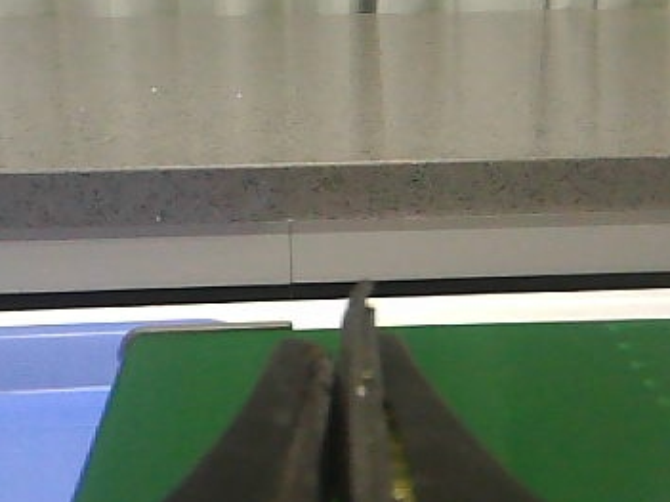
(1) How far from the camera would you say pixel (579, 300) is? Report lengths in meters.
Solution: The camera is separated from pixel (579, 300) by 0.628m.
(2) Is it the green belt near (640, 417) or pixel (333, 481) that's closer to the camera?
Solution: Out of the green belt near (640, 417) and pixel (333, 481), closest to the camera is pixel (333, 481).
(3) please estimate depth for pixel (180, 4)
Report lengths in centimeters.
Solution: The camera sees pixel (180, 4) at a depth of 116.2cm.
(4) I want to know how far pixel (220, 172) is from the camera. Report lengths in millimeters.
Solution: Pixel (220, 172) appears at a camera distance of 591mm.
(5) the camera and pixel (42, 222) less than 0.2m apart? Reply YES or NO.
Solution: NO
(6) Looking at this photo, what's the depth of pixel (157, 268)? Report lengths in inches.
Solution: Pixel (157, 268) has a depth from the camera of 24.3in.
